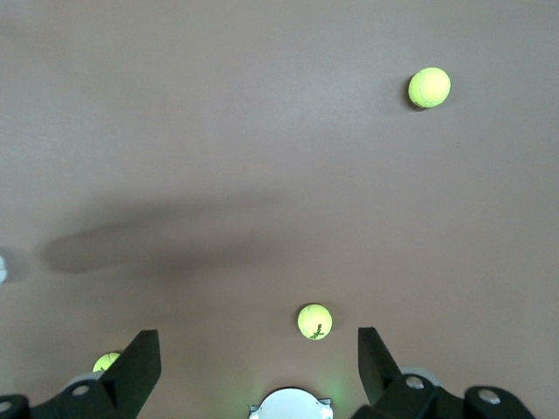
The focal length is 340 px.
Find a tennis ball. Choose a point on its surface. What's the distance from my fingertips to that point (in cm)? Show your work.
Where the fingertips would meet: pixel (259, 333), depth: about 16.4 cm
Tennis ball: pixel (430, 85), depth: about 55.8 cm
Ahead = object depth - fingertip depth = 55.8 - 16.4 = 39.4 cm
Right of the fingertips: about 25.8 cm
Down from the fingertips: about -26.9 cm
Straight-line distance = sqrt(ahead^2 + right^2 + down^2) = sqrt(39.4^2 + 25.8^2 + (-26.9)^2) = 54.2 cm
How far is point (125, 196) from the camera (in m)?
0.67
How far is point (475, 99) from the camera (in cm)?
61.4
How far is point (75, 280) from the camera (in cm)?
70.5
